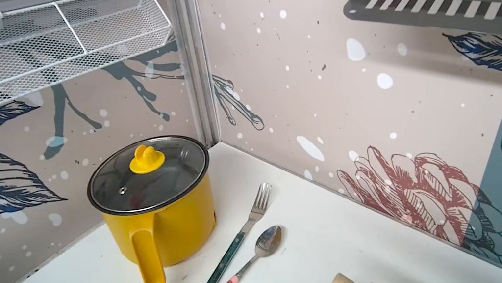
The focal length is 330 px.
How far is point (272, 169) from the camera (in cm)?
66.5
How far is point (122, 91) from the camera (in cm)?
61.8
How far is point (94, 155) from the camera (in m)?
0.609
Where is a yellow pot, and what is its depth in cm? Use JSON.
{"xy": [147, 187], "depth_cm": 44.7}
